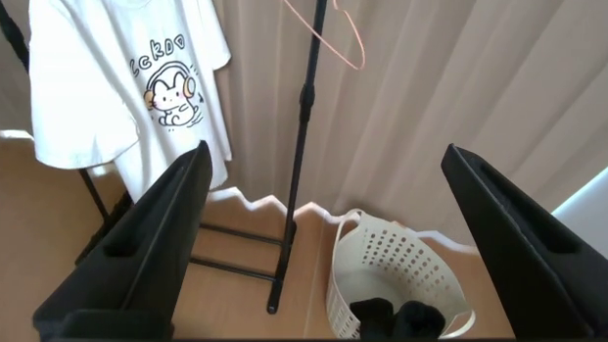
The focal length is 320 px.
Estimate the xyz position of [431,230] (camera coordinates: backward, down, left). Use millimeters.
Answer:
(-1479, 278, -595)

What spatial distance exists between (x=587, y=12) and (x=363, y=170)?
0.767 metres

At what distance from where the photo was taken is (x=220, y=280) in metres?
1.234

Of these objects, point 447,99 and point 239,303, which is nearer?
point 447,99

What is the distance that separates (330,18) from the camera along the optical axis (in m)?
0.869

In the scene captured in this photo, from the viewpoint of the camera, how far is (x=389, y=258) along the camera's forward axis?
1216 millimetres

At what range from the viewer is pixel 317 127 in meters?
1.169

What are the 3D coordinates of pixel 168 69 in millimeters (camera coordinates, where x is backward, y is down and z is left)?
(-786, -251, 331)

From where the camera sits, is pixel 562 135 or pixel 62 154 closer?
pixel 62 154

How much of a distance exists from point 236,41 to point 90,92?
43.4cm

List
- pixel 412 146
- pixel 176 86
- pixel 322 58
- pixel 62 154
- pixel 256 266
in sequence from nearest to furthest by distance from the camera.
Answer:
1. pixel 62 154
2. pixel 176 86
3. pixel 322 58
4. pixel 412 146
5. pixel 256 266

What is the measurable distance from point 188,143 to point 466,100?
0.839 meters

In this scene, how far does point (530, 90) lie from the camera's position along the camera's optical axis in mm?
895

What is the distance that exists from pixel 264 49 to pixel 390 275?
95.4 cm

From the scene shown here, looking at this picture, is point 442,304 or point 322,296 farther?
point 322,296

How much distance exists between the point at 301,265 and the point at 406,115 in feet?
2.379

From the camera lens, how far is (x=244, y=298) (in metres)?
1.197

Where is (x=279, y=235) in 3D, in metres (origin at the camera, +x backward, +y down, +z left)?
(-1.402, 0.283, 0.104)

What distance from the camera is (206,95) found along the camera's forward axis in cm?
93.3

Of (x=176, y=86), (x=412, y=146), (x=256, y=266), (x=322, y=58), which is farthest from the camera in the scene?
(x=256, y=266)

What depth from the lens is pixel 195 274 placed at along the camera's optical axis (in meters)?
1.237

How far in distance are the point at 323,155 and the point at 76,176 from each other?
3.785 ft

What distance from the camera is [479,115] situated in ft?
3.228
